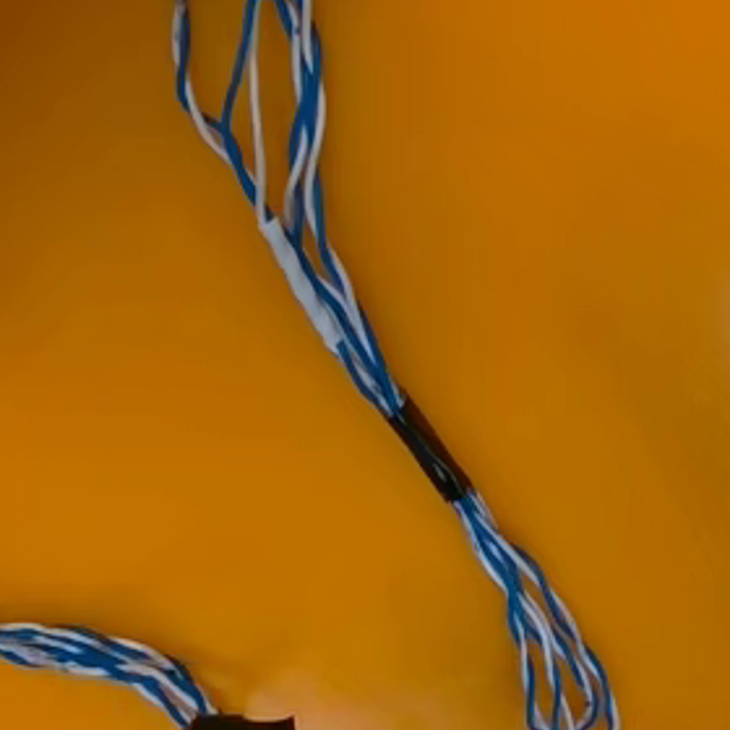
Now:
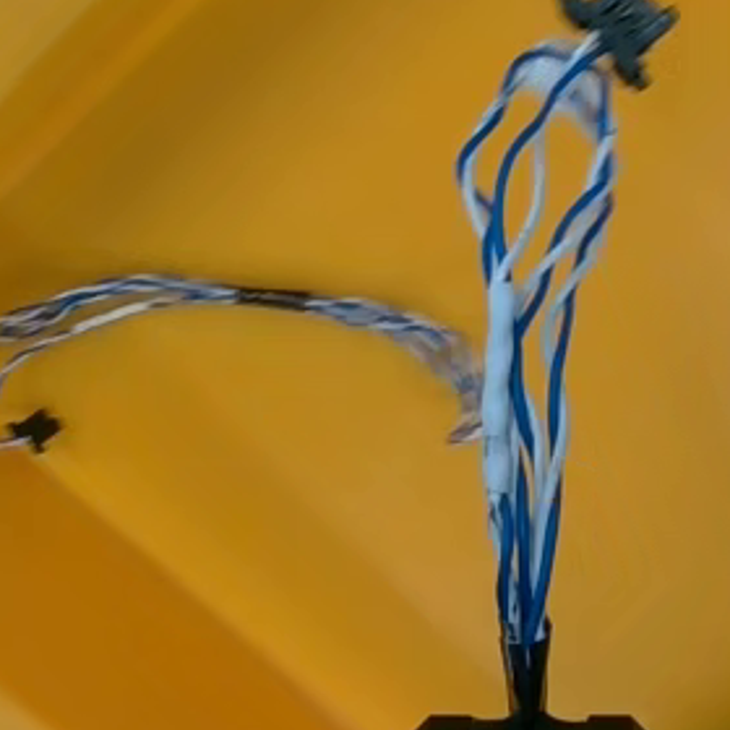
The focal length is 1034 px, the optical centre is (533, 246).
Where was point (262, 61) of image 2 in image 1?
out of view
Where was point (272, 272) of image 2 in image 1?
out of view
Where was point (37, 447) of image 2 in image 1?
out of view
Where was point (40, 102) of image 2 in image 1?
out of view
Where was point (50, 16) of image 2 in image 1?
out of view
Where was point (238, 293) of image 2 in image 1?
out of view
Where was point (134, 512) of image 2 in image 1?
out of view
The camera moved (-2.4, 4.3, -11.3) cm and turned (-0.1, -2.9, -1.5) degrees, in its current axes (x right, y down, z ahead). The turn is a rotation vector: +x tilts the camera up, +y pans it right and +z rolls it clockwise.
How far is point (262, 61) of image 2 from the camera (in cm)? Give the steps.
Match in image 1: out of view, so can't triangulate
Estimated depth: about 26.1 cm
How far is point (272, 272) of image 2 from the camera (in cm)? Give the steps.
Match in image 1: out of view, so can't triangulate
Estimated depth: about 27.8 cm
